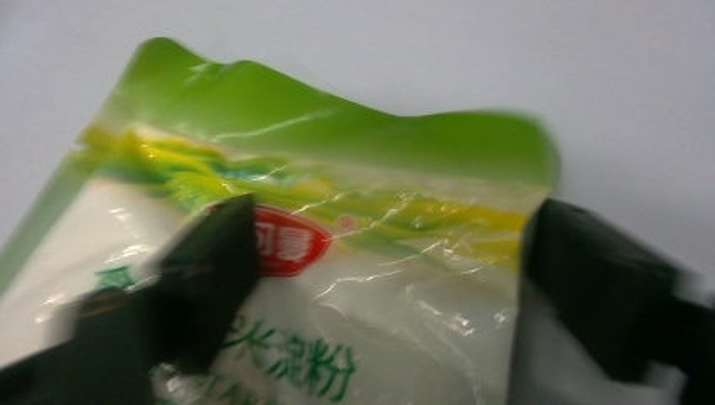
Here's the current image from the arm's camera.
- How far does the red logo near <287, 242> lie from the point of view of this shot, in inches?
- Approximately 3.3 in.
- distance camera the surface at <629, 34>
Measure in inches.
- Roughly 5.2 in.
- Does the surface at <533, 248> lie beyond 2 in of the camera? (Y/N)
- Y
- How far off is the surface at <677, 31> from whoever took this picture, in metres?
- Roughly 0.131 m.
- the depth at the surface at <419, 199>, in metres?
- 0.085 m from the camera.
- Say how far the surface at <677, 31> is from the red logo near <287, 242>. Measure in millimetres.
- Straight line: 155 mm.
